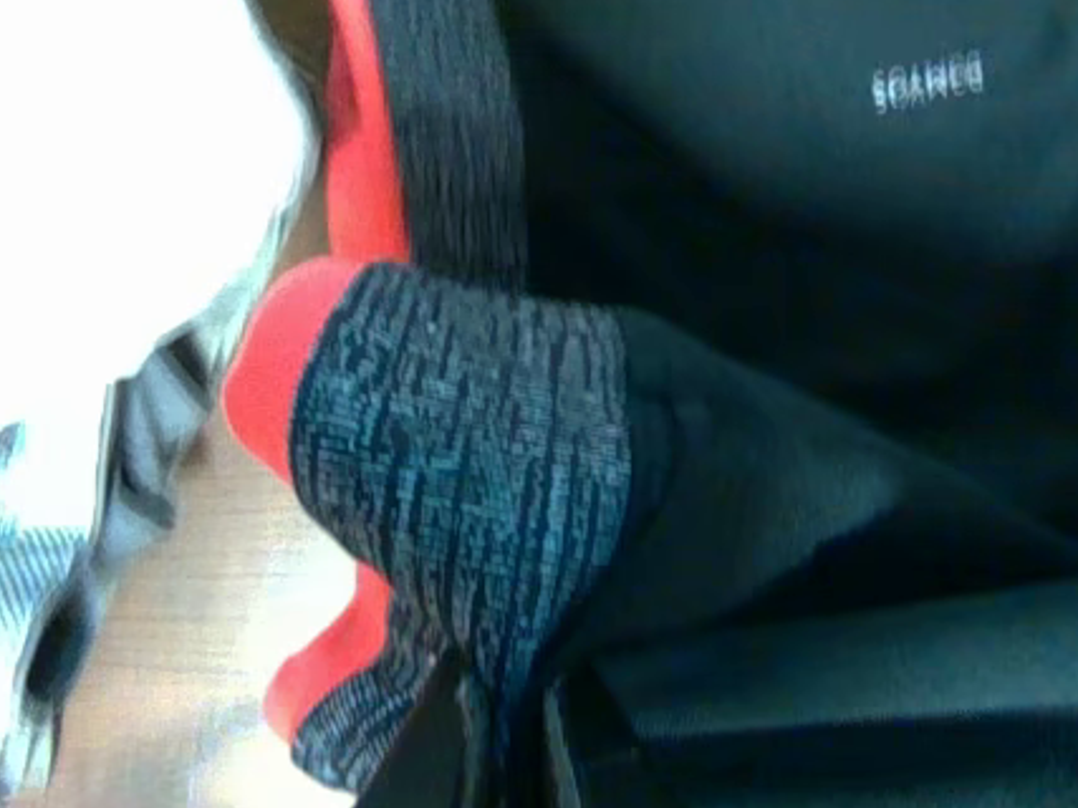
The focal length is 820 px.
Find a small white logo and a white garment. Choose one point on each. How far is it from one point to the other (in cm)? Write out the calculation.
Small white logo: at (910, 87), depth ≈ 25.1 cm
White garment: at (8, 132), depth ≈ 15.3 cm
Difference across the image ≈ 22.2 cm
Depth difference = 25.1 - 15.3 = 9.8 cm
Straight-line distance = √(difference across the image² + depth difference²) = √(22.2² + 9.8²) = 24.3 cm
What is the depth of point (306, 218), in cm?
25.6
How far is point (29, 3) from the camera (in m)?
0.15
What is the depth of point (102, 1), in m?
0.16
